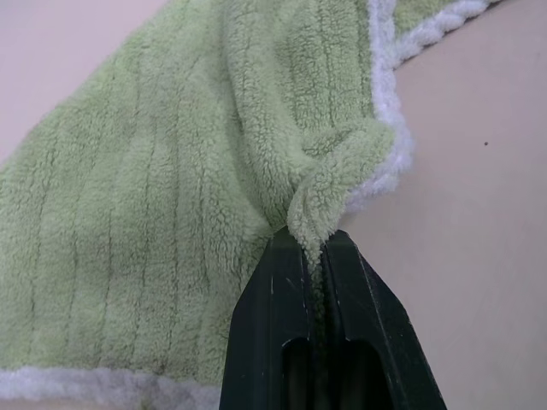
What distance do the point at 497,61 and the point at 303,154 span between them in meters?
0.080

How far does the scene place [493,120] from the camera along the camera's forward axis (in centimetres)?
10.9

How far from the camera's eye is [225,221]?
93 millimetres

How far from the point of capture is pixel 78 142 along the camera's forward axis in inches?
4.68

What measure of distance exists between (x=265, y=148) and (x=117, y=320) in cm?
6.6

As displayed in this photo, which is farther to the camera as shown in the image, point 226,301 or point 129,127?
point 129,127

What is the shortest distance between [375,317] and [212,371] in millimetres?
47

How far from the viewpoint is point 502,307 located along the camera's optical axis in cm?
9.3

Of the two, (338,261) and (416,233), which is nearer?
(338,261)

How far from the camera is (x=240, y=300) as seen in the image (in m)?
0.065

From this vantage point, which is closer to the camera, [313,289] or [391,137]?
[313,289]

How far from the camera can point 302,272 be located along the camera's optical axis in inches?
2.69

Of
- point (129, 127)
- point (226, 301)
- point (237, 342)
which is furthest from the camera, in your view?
point (129, 127)

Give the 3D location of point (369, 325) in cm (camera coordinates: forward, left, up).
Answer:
(6.0, -1.7, -2.1)

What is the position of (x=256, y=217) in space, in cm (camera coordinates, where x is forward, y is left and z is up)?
(9.2, 0.5, -0.3)

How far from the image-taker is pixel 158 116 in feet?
0.384

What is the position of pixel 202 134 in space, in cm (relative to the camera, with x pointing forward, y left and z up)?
(10.5, 2.2, 2.2)

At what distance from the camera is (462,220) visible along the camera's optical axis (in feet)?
0.332

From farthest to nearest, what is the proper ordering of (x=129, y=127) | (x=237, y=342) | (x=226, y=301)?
(x=129, y=127), (x=226, y=301), (x=237, y=342)

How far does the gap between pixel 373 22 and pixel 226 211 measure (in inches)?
3.08

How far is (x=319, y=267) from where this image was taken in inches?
2.93

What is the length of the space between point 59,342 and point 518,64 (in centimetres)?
17.4

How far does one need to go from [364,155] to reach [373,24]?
2.00 inches
